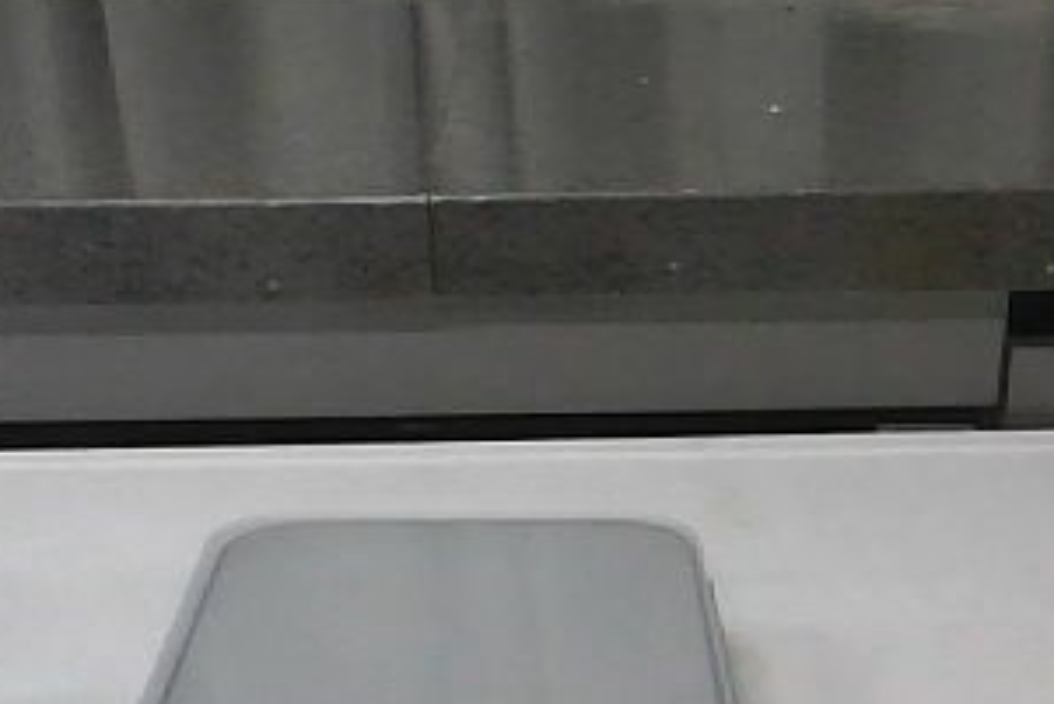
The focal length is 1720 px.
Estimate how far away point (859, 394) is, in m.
0.672
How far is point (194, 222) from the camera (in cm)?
62.4
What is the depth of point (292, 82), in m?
1.249
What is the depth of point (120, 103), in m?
1.249
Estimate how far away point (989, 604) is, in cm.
52.8
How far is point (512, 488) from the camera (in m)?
0.626
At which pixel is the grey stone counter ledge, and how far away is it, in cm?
(723, 141), 129.1 cm
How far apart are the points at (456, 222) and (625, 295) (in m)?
0.071
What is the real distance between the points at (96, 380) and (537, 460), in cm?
17.3
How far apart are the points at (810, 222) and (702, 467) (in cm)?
9.7
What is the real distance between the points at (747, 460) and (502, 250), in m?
0.119
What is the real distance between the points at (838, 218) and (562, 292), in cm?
10.5
